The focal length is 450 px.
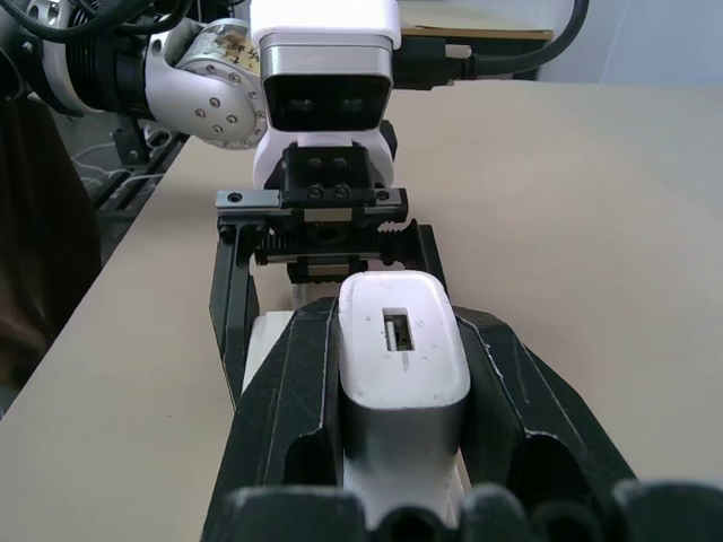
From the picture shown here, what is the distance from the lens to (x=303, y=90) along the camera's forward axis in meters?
0.147

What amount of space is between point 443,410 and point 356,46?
112mm

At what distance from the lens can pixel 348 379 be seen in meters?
0.074

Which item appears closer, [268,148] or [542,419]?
[542,419]

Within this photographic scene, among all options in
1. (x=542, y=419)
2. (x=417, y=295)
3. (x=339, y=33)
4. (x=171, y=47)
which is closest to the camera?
(x=542, y=419)

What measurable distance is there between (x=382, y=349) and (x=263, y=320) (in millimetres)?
73

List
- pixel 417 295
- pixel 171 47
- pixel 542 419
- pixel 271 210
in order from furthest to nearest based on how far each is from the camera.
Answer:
pixel 171 47 > pixel 271 210 > pixel 417 295 > pixel 542 419

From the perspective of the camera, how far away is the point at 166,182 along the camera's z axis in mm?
332

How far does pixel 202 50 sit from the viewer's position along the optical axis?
0.764 feet

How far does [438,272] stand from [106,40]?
20.9 cm

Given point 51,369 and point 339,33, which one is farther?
point 51,369

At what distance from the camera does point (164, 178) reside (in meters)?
0.336

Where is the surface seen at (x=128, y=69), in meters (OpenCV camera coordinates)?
(-0.121, -0.107, 0.235)

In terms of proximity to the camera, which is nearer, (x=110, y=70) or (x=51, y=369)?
(x=51, y=369)

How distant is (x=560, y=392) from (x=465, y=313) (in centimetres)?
2.8

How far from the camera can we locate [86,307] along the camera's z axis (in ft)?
0.694

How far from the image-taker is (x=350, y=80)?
14.3 cm

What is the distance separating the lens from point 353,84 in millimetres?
144

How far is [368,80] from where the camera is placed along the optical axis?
0.470ft

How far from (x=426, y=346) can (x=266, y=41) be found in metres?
0.107

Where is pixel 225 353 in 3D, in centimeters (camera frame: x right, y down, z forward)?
(-4.1, 2.6, 14.0)

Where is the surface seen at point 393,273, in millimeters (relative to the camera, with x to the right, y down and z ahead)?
(8, 1, 99)

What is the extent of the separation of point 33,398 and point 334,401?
16.4 centimetres
